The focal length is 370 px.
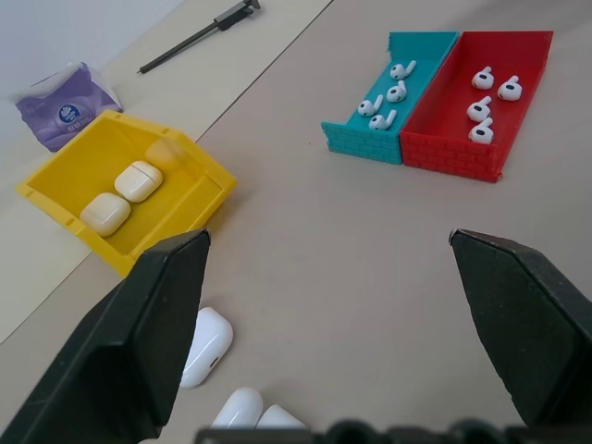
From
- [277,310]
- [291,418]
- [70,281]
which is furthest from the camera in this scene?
[70,281]

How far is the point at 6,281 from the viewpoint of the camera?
369mm

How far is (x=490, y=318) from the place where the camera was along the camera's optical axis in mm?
83

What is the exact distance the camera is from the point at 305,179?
0.32 metres

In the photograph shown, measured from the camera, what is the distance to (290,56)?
1.508 ft

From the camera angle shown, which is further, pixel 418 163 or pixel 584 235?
pixel 418 163

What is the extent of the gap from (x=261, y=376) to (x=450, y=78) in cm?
29.9

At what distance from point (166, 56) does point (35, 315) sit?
43.7 centimetres

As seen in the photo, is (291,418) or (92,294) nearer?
(291,418)

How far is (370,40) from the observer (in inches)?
16.66

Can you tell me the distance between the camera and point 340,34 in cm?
45.5

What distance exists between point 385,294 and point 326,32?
1.240ft

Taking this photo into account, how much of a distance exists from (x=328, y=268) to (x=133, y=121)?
0.745 ft

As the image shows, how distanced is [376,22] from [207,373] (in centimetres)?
43.7

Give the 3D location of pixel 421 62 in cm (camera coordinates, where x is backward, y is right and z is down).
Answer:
(-36.5, 12.9, -16.7)

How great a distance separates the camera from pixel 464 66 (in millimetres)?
338

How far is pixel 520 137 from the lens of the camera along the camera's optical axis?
274 millimetres

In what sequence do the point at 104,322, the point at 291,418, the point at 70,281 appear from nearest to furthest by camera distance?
the point at 104,322, the point at 291,418, the point at 70,281

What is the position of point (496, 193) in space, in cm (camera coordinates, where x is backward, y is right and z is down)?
(-25.2, 14.2, -2.2)

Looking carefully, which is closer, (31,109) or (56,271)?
(56,271)

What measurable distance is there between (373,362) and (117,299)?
18.1 cm

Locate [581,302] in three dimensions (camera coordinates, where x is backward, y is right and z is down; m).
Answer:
(-0.063, 0.051, 0.014)

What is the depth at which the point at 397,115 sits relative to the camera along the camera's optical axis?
32.9 cm
